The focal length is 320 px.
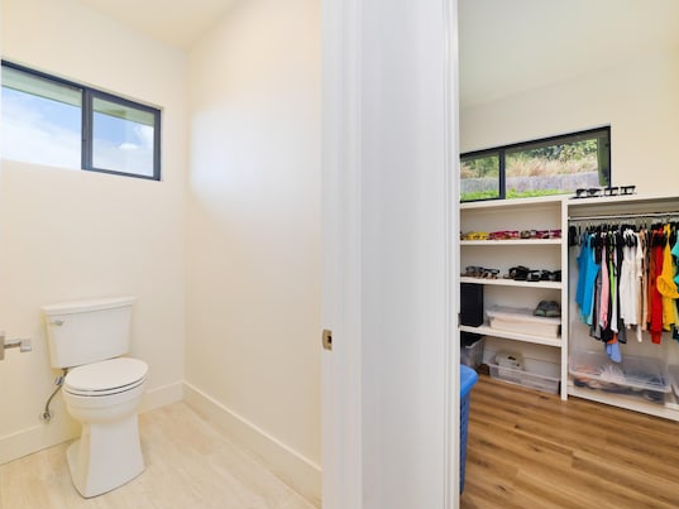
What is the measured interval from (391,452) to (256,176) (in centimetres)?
148

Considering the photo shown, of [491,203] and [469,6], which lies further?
[491,203]

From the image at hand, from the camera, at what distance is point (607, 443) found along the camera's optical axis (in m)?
1.84

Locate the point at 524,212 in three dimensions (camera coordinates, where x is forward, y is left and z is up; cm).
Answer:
(289, -171, 39)

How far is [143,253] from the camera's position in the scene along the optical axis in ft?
7.47

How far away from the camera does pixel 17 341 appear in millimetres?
837

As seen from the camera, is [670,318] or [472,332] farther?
[472,332]

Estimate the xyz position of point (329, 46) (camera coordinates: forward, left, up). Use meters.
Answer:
(0.85, 0.02, 0.56)

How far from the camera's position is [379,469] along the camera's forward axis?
930 millimetres

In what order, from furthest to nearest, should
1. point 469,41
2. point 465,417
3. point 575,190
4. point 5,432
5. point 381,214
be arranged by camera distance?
point 575,190, point 469,41, point 5,432, point 465,417, point 381,214

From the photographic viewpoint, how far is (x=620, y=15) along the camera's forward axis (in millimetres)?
1866

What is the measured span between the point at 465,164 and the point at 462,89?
76 cm

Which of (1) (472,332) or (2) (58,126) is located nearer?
(2) (58,126)

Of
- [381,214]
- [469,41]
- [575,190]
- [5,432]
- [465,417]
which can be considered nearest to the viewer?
[381,214]

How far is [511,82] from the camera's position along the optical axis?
8.76 feet

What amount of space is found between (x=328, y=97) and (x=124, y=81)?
205 centimetres

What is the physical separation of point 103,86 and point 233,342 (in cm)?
183

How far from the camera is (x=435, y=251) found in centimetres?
99

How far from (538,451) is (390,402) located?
1439 millimetres

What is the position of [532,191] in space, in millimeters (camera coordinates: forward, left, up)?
(2913, -1813, 590)

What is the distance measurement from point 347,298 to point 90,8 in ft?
8.35

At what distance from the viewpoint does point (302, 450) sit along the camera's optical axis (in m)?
1.55

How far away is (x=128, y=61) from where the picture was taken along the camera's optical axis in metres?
2.20
